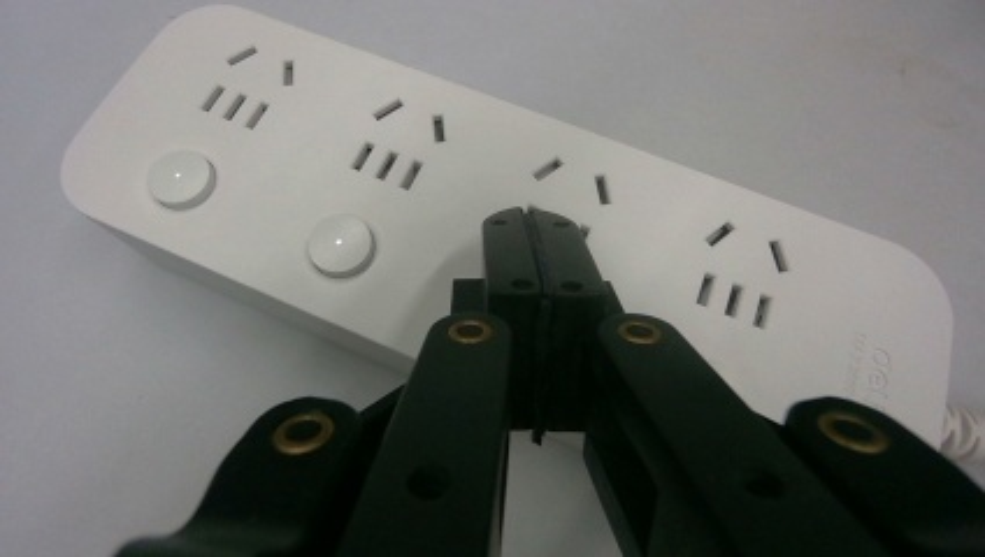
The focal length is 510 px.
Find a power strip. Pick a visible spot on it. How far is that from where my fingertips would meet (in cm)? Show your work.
Where the fingertips would meet: at (537, 287), depth: about 11.2 cm
Power strip: at (298, 168), depth: about 11.9 cm
Forward = object depth - fingertip depth = 11.9 - 11.2 = 0.7 cm
Right of the fingertips: about -5.6 cm
Down from the fingertips: about -2.8 cm
Total distance = sqrt(forward^2 + right^2 + down^2) = sqrt(0.7^2 + (-5.6)^2 + (-2.8)^2) = 6.3 cm
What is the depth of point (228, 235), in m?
0.11
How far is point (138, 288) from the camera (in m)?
0.14
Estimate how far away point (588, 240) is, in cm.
11.4
